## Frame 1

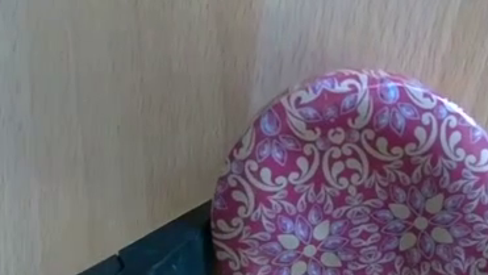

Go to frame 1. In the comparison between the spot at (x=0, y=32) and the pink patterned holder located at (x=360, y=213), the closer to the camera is the pink patterned holder located at (x=360, y=213).
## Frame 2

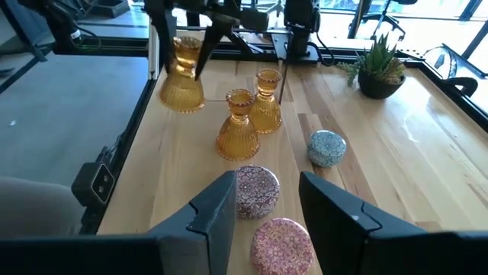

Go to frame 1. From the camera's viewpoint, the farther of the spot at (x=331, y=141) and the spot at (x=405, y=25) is the spot at (x=405, y=25).
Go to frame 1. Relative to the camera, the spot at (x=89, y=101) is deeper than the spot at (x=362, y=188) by 49 mm.
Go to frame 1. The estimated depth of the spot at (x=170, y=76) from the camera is 123 mm.
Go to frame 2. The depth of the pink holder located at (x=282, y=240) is 248 mm.
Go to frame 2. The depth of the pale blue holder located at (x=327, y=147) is 407 mm.
